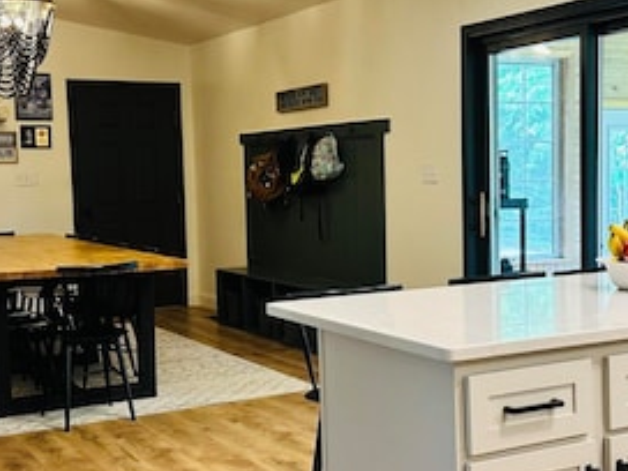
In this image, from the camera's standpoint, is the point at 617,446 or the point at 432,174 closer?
the point at 617,446

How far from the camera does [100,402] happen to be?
5.42m

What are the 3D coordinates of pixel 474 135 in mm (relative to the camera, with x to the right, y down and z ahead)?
(946, -589, 5547)

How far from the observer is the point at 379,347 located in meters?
2.19

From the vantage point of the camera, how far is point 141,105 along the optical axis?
905 centimetres

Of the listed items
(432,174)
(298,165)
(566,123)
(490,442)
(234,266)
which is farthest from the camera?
(234,266)

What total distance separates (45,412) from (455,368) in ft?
12.7

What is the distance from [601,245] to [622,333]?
2.83 meters

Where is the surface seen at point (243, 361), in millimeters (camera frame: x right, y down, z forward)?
(-474, 857, 6486)

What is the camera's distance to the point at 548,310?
2376 mm

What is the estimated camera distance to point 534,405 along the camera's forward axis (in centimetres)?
203

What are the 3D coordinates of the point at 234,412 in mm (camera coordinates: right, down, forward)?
(-425, 952, 5134)

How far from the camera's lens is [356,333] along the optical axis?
2.16m

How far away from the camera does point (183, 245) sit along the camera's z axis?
937cm

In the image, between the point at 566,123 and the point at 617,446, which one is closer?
the point at 617,446

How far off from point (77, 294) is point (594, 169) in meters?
2.92

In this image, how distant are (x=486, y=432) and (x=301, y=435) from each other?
2746mm

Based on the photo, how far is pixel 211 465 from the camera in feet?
13.8

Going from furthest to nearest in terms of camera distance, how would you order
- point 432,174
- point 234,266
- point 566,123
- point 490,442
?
point 234,266
point 432,174
point 566,123
point 490,442

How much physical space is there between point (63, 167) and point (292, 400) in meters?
4.24

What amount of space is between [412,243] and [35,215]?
3911mm

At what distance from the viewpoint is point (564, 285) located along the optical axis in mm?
2935

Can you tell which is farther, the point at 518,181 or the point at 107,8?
the point at 107,8
